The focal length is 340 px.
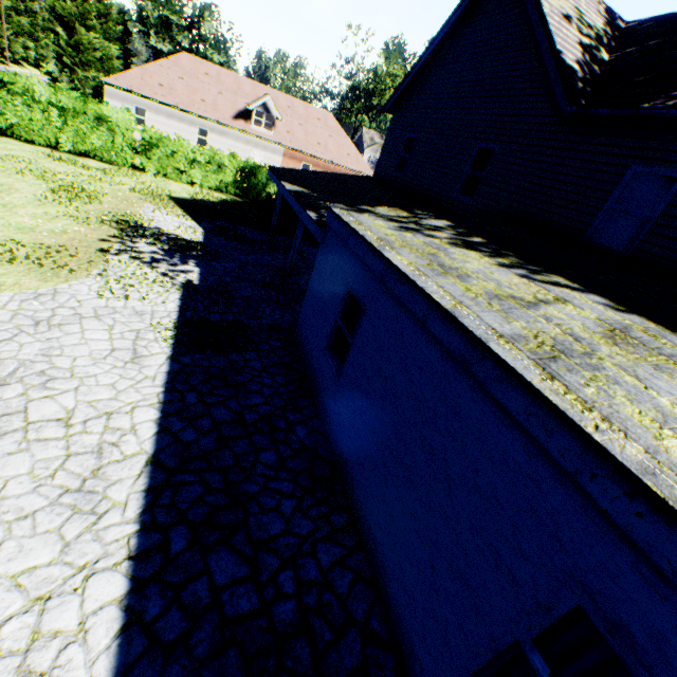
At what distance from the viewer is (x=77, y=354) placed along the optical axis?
6.09 m

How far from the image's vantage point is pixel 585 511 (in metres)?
2.29

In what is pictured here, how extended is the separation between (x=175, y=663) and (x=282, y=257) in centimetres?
1312

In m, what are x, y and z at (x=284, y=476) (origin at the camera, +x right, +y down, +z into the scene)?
(-0.85, 2.15, 5.28)

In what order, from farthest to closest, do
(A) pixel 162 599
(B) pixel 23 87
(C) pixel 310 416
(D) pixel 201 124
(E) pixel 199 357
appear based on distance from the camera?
(D) pixel 201 124
(B) pixel 23 87
(E) pixel 199 357
(C) pixel 310 416
(A) pixel 162 599

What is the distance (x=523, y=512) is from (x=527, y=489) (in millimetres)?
191

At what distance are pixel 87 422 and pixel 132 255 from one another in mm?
6827

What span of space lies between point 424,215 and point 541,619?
23.4ft

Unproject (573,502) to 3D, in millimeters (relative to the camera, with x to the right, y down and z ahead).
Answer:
(1639, 1146, 2357)

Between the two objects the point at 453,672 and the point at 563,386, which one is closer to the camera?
the point at 563,386

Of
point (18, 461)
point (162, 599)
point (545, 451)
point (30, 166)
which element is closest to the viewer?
point (545, 451)

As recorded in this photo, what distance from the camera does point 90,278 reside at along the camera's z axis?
8.35 m

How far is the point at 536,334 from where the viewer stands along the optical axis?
3.28 m

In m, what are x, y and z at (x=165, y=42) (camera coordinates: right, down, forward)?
(-18.33, -31.33, 35.88)

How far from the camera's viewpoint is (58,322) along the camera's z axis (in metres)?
6.67

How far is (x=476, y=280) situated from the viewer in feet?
14.4

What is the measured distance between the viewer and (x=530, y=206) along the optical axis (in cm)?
866

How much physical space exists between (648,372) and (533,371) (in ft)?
3.75

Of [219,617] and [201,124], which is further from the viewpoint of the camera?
[201,124]

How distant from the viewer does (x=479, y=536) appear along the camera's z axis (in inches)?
119

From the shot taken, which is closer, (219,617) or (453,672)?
(453,672)

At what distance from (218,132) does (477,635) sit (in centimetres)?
3786

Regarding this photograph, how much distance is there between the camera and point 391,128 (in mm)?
15867
